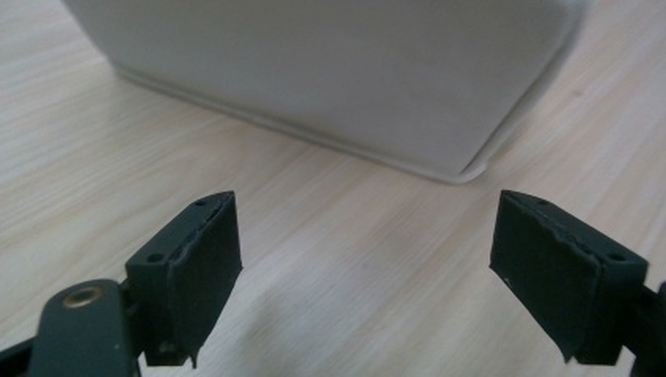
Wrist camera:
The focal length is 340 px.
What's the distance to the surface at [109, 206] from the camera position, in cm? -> Roughly 15.1 cm.
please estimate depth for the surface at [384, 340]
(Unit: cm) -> Roughly 12.8 cm.
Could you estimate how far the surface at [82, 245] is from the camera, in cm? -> Roughly 14.1 cm.
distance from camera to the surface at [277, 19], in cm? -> Roughly 12.5 cm.
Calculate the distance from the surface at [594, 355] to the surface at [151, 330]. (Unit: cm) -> Roughly 8.5 cm.
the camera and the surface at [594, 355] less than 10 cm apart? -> Yes.
